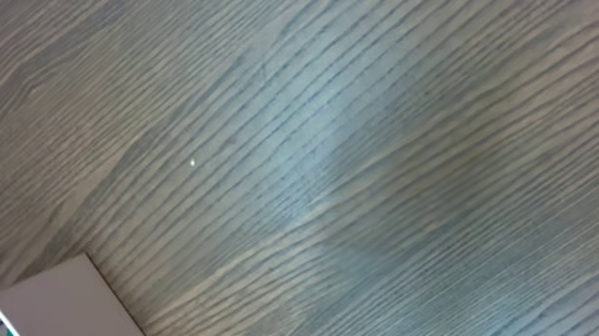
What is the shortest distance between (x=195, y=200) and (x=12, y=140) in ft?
0.519

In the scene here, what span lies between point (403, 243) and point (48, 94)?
0.988ft

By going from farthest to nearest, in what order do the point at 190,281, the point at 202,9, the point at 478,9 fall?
the point at 190,281 → the point at 202,9 → the point at 478,9

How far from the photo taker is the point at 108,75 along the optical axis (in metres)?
0.377

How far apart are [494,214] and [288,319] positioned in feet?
0.590

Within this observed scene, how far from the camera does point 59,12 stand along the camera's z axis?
378mm

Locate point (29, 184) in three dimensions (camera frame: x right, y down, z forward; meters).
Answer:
(-0.220, 0.014, 0.397)

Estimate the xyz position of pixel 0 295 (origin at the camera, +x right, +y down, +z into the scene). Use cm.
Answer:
(-18.9, 8.1, 30.3)

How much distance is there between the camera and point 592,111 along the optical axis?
1.073ft

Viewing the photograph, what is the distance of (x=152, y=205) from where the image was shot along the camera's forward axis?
1.255ft

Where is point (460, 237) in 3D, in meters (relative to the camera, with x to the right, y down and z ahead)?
(0.122, 0.052, 0.349)

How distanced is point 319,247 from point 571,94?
214mm

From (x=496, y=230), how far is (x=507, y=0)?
6.43 inches

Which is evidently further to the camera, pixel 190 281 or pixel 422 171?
pixel 190 281

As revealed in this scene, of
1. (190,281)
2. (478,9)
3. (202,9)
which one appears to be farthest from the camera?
(190,281)

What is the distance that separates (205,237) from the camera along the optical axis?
0.379 metres

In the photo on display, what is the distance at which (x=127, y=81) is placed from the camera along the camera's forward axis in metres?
0.375

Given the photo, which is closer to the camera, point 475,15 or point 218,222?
point 475,15

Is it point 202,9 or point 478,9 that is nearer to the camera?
point 478,9

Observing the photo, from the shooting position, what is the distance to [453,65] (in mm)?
338

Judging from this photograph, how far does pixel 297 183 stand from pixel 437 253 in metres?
0.120

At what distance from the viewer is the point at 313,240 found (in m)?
0.366

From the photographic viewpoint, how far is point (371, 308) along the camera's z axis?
1.197 ft
